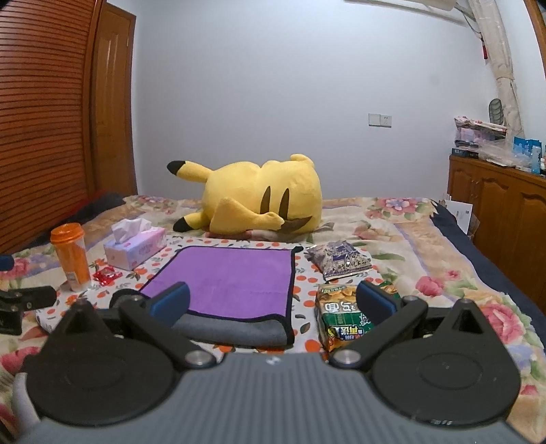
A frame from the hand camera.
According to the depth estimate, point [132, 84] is 1.71 m from the camera.
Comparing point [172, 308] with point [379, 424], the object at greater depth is point [172, 308].
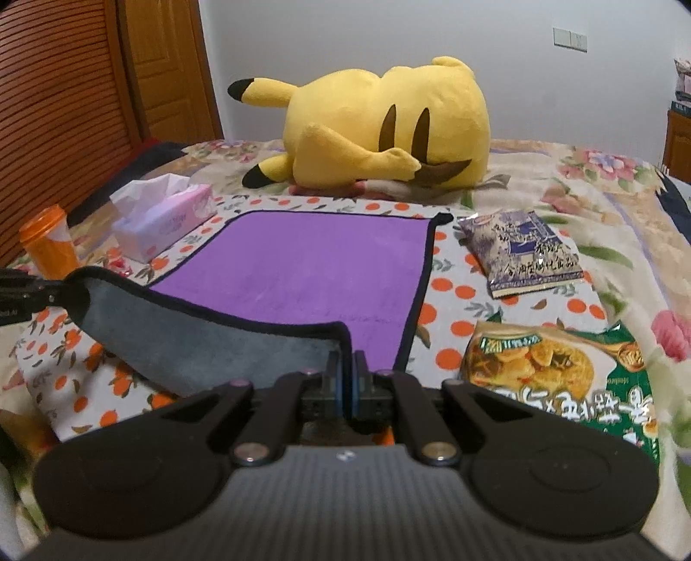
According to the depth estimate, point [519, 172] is 0.56 m from the camera.
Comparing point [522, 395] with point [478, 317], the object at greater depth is point [478, 317].
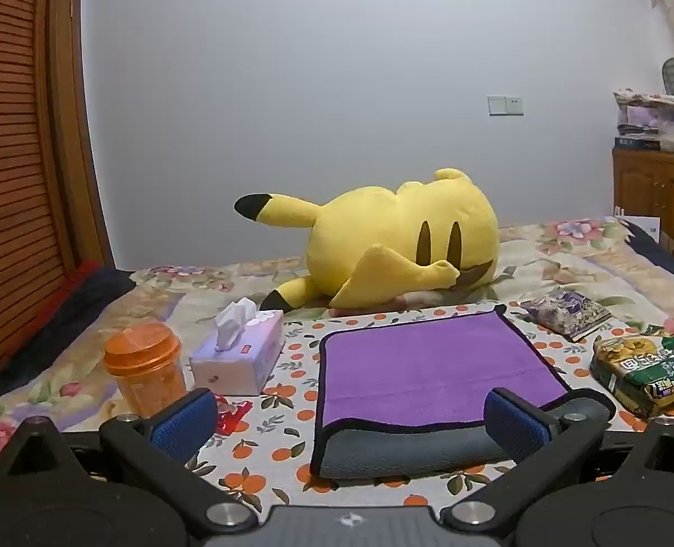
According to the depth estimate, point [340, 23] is 1.59 m from the camera.
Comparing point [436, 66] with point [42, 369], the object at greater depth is point [436, 66].
